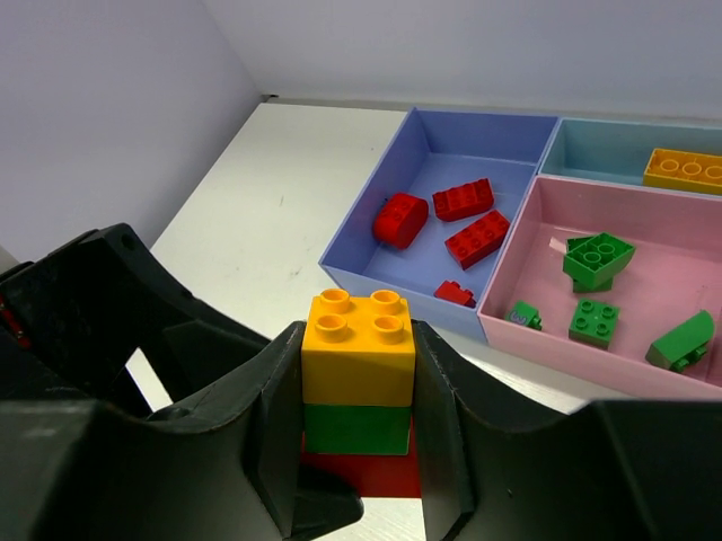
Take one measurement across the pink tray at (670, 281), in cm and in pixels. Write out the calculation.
Real size: about 16.3 cm
Opposite edges: (596, 382), (619, 186)
Size in pixels = sqrt((619 - 596)^2 + (382 - 186)^2) = 197 px
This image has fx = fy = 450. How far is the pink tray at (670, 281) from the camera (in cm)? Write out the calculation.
Distance from the camera = focal length * real size / size in pixels = 450 * 16.3 / 197 = 37.2 cm
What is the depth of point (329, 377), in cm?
12.1
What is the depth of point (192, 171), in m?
0.769
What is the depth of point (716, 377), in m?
0.317
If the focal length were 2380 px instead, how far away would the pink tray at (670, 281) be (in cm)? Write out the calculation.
Distance from the camera = focal length * real size / size in pixels = 2380 * 16.3 / 197 = 196.9 cm
